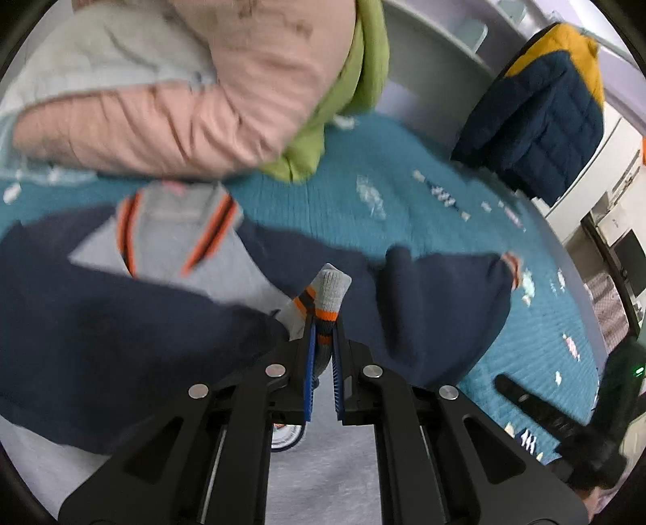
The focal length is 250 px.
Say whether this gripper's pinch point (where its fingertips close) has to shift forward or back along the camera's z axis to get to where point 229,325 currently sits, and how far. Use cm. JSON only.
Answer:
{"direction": "forward", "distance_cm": 3.2}

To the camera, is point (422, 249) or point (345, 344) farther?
point (422, 249)

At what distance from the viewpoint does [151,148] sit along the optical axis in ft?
0.541

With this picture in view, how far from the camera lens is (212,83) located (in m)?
0.159

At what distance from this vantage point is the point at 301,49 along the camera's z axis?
150mm

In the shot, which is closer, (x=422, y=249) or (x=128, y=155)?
(x=128, y=155)

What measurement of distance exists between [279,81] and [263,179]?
12.7 centimetres

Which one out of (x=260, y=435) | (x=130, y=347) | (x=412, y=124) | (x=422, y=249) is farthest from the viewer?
(x=412, y=124)

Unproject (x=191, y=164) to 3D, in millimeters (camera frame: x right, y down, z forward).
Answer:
(-119, -86, 189)

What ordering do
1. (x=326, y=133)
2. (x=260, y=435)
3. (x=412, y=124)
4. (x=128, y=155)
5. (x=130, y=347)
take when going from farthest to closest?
(x=412, y=124) → (x=326, y=133) → (x=128, y=155) → (x=130, y=347) → (x=260, y=435)

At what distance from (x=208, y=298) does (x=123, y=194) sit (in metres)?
0.150

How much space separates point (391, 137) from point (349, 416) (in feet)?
2.141

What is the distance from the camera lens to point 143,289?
148mm

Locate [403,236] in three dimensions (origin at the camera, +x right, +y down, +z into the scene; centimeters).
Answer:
(10.5, -3.3, 31.7)

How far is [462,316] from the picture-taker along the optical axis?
258 mm

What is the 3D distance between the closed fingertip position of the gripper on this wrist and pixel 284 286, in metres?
0.078

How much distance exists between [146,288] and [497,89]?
33.55 inches

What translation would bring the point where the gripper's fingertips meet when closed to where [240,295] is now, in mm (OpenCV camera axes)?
(-63, -8, 50)

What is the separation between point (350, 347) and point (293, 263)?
0.137 meters

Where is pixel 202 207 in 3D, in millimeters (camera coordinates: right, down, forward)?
(-116, -51, 215)

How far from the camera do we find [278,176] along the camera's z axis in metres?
0.284

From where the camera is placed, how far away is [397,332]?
0.689 feet

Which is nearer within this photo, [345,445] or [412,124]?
[345,445]

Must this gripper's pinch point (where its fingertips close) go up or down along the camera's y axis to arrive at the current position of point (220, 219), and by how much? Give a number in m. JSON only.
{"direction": "up", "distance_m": 0.071}

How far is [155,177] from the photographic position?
0.651ft

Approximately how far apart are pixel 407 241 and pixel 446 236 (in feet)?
0.343

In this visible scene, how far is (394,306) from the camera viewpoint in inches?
8.80
